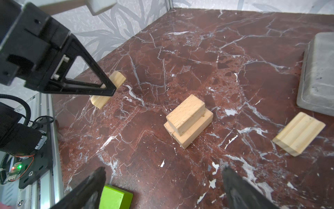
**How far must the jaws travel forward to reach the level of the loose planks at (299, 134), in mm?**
The loose planks at (299, 134): 69 millimetres.

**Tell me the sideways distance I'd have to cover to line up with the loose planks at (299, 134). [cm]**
It comes to 19.7 centimetres right.

